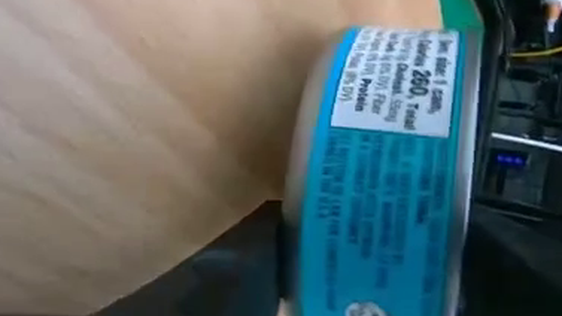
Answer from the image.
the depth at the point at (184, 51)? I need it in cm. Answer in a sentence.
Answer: The point at (184, 51) has a depth from the camera of 9.2 cm.
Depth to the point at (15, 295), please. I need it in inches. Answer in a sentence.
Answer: The distance from the camera to the point at (15, 295) is 2.9 in.
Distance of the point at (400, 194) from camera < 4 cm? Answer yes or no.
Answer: no
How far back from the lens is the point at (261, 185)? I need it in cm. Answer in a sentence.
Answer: Relative to the camera, the point at (261, 185) sits at a depth of 12.2 cm.
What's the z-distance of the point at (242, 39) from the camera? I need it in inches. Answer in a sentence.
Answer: The z-distance from the camera to the point at (242, 39) is 4.1 in.
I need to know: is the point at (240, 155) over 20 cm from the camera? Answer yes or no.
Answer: no
